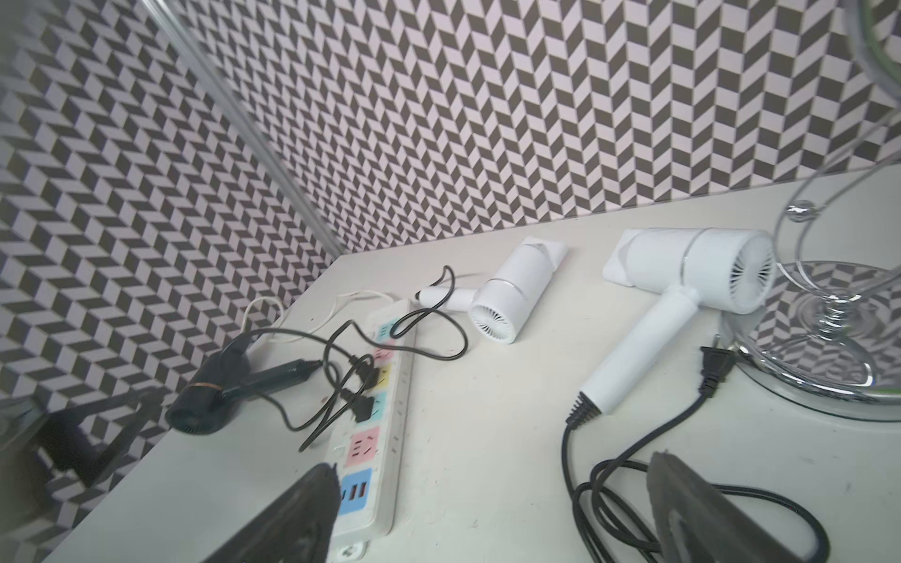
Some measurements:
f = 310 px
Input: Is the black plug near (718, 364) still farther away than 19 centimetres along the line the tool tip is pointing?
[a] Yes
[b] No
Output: b
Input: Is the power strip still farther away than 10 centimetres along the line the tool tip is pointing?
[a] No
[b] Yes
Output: b
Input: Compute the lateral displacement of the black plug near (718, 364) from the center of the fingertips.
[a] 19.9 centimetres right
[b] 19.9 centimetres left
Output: a
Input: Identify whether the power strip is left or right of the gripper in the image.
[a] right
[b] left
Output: b
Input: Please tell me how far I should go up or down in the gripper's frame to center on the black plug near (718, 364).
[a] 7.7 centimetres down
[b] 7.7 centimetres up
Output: a
